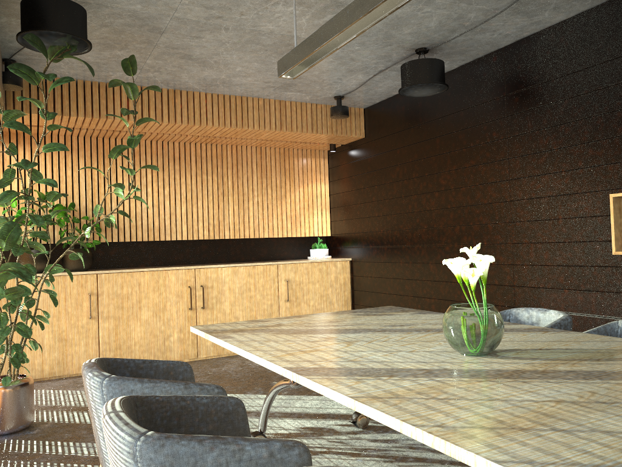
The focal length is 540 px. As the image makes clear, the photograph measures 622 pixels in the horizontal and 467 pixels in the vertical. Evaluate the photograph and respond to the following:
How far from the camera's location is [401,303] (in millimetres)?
7287

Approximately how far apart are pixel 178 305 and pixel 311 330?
400 centimetres

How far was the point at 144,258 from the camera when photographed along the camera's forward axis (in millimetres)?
7764

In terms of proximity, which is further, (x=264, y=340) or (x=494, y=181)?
(x=494, y=181)

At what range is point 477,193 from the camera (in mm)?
6002

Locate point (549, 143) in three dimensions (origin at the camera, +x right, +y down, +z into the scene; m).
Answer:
(2.28, -0.86, 5.15)

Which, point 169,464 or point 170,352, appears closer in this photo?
point 169,464

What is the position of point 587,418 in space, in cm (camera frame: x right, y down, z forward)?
(85, 57, 166)

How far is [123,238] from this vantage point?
24.4ft

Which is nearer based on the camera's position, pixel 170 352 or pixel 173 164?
pixel 170 352

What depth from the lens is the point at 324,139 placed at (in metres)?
8.02

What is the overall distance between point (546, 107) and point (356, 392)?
4.17 m

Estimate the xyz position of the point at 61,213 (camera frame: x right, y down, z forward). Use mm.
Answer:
(-3140, -249, 6784)

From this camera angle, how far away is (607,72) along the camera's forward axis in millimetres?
4618

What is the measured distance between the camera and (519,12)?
4789 mm

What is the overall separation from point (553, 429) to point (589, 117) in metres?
4.02

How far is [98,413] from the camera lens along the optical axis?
2.49 metres

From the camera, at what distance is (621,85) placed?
14.8 ft

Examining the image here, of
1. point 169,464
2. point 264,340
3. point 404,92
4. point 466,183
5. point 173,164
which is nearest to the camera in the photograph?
point 169,464

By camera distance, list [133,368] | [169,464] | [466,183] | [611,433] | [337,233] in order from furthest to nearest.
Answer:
[337,233]
[466,183]
[133,368]
[169,464]
[611,433]

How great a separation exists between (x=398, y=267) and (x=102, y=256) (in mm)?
4099

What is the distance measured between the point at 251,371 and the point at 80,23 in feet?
13.8

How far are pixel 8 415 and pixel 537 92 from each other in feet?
18.3
